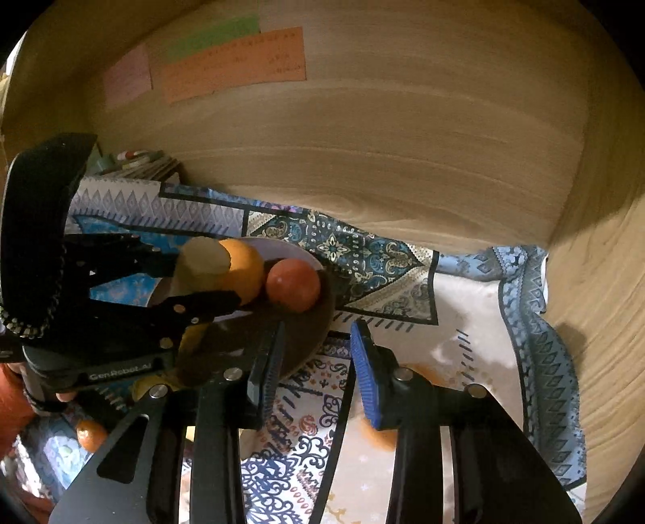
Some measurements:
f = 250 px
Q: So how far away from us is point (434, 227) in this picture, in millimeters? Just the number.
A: 267
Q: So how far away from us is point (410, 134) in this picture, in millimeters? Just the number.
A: 208
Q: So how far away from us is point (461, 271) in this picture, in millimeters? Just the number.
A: 240
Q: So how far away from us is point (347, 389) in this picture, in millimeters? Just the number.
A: 181
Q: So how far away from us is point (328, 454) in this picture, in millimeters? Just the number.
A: 140
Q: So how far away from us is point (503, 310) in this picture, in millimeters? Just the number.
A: 231
